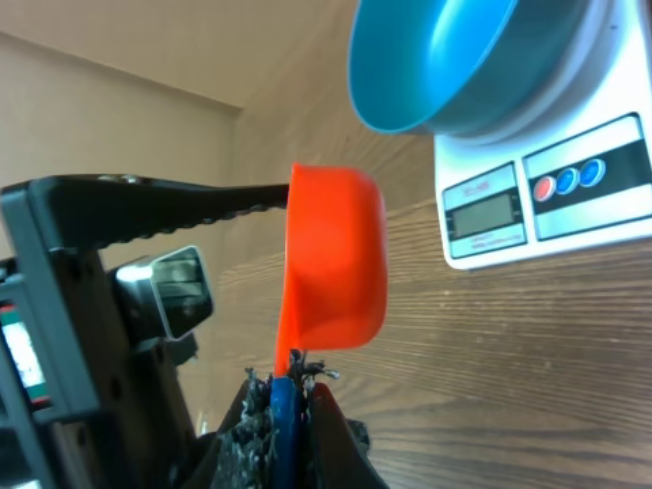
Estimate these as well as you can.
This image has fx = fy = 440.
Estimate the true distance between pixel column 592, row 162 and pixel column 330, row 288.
20.9 cm
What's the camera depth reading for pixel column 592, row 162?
25.1 cm
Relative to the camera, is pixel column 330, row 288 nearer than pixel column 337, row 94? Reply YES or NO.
YES
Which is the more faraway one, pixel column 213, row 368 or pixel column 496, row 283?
pixel column 213, row 368
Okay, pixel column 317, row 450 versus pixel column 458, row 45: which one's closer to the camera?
pixel column 317, row 450
